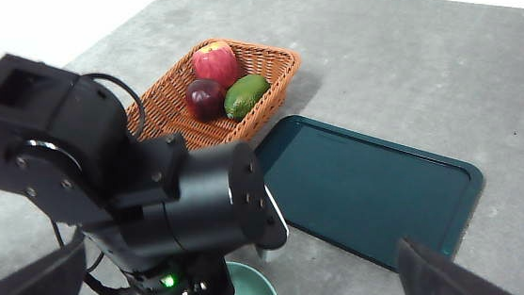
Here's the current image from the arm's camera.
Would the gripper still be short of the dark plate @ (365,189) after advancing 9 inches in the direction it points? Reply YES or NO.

YES

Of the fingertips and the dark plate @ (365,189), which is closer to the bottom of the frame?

The fingertips

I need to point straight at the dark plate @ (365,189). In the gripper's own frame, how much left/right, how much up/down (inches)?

Right 5.8 inches, then down 6.0 inches

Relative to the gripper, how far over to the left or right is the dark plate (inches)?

Right 5.8 inches

